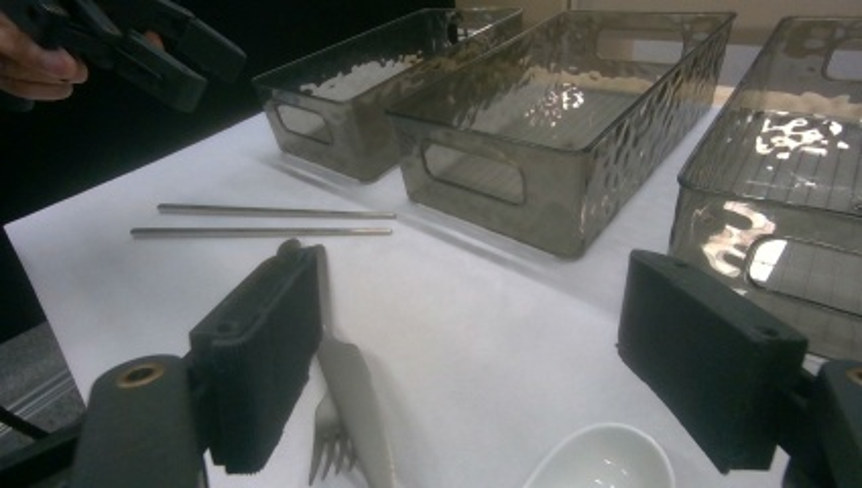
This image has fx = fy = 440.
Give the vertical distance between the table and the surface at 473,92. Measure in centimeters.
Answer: 5.1 cm
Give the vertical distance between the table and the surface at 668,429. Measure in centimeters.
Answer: 0.0 cm
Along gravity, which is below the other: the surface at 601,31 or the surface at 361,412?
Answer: The surface at 361,412
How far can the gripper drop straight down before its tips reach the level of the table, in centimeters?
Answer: 11.8 cm
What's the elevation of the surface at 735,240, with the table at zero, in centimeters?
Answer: 5.6 cm
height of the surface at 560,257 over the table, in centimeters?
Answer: 0.0 cm
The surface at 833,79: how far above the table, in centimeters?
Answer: 3.1 cm
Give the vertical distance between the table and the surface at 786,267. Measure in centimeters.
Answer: 3.2 cm
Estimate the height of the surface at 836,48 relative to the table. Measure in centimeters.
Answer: 5.3 cm
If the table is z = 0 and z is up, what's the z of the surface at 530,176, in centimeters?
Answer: 5.6 cm
